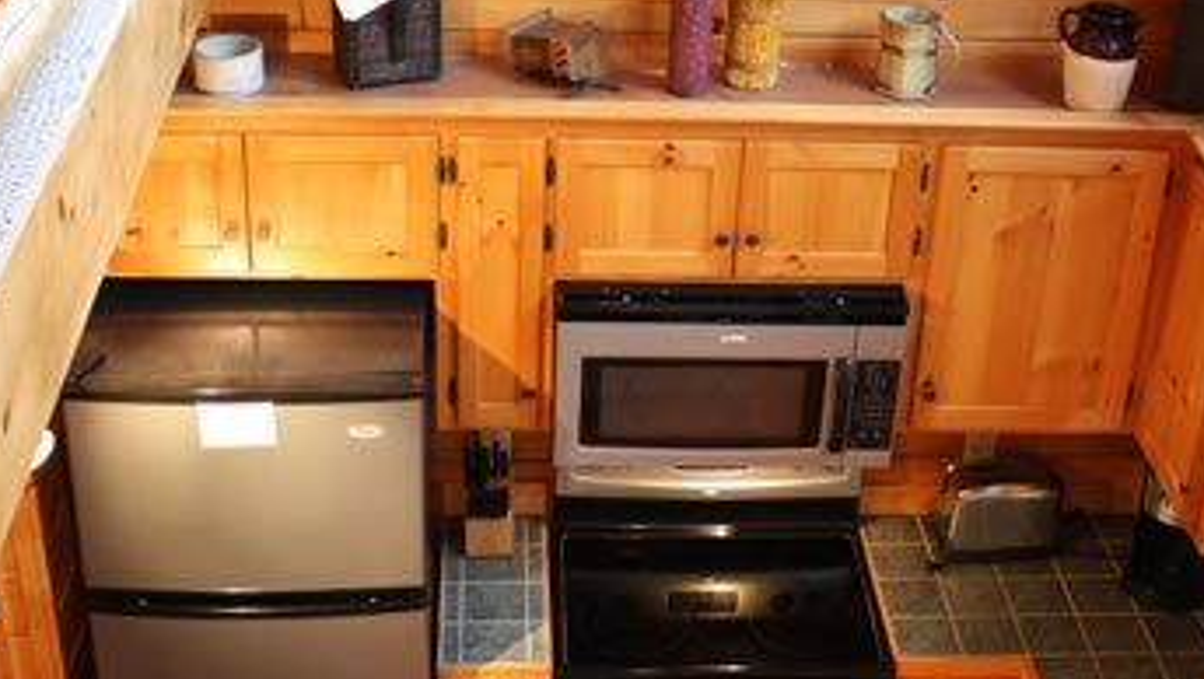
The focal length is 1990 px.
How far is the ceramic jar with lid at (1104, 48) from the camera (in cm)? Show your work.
Opposite edges: (1099, 0), (1099, 112)
True size ≈ 21.1 cm
Size in the image = 112 − 0 = 112 px
Distance from the camera = focal length × true size / size in the image = 1990 × 21.1 / 112 = 374.9 cm
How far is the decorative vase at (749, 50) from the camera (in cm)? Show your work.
Opposite edges: (753, 9), (753, 91)
True size ≈ 15.3 cm
Size in the image = 91 − 9 = 82 px
Distance from the camera = focal length × true size / size in the image = 1990 × 15.3 / 82 = 371.3 cm
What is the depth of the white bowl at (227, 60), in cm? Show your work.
Opposite edges: (188, 64), (265, 64)
True size ≈ 14.0 cm
Size in the image = 265 − 188 = 77 px
Distance from the camera = focal length × true size / size in the image = 1990 × 14.0 / 77 = 361.8 cm
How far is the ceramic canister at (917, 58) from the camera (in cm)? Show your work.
Opposite edges: (913, 2), (913, 101)
True size ≈ 18.5 cm
Size in the image = 101 − 2 = 99 px
Distance from the camera = focal length × true size / size in the image = 1990 × 18.5 / 99 = 371.9 cm
